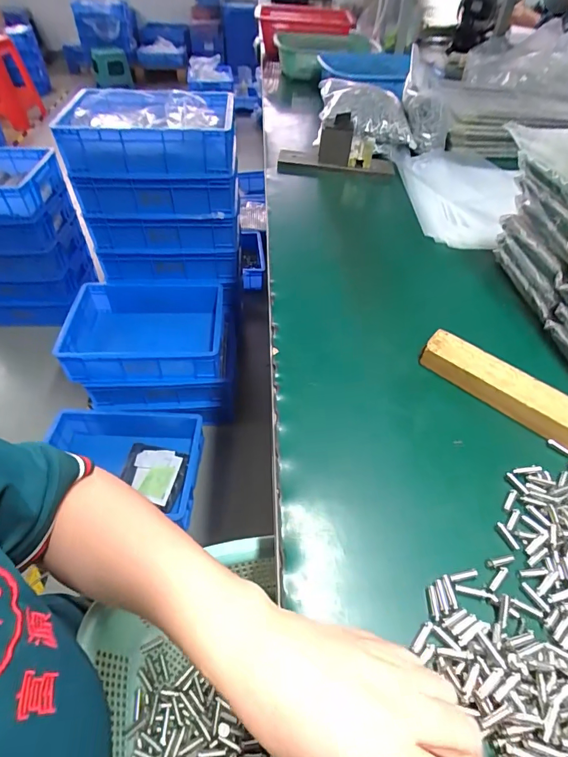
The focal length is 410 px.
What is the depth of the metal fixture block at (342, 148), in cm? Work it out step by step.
Opposite edges: (277, 161), (393, 164)
Actual size ≈ 20.7 cm
Size in pixels = √((393 - 277)² + (164 - 161)²) = 116 px
Depth = focal length × actual size / size in pixels = 410 × 20.7 / 116 = 73.2 cm
